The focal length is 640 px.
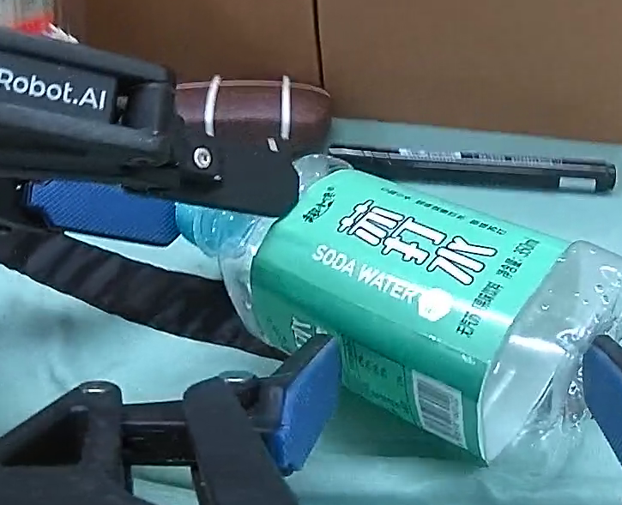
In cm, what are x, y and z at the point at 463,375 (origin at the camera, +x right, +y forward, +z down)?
(2.9, 12.3, 2.5)

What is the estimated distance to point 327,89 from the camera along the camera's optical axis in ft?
1.11

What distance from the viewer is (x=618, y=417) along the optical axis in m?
0.10

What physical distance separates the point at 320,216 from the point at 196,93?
195 millimetres

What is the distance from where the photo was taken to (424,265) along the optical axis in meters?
0.13

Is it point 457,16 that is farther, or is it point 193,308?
point 457,16

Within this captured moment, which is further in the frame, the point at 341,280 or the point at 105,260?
the point at 105,260

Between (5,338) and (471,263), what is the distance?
18.6 centimetres

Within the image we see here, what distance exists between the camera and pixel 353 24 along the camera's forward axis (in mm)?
311

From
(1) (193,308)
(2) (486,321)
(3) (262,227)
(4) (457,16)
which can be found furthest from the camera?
(4) (457,16)

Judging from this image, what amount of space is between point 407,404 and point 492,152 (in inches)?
7.78

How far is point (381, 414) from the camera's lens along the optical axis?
0.588 ft

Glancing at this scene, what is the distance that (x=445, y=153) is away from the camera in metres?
0.30

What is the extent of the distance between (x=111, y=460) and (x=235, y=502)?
0.79 inches

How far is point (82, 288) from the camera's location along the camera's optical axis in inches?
9.83

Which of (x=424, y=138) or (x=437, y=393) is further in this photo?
(x=424, y=138)

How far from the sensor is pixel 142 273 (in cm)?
25.1

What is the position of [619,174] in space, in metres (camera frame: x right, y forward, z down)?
(0.144, 0.276, -0.036)

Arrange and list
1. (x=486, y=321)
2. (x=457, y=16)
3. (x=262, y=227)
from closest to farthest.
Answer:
(x=486, y=321) < (x=262, y=227) < (x=457, y=16)

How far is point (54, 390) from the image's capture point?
0.20m

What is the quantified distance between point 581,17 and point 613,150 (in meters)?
0.07

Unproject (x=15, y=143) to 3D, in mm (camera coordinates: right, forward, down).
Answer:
(-60, 118, -20)

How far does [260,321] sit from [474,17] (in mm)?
193
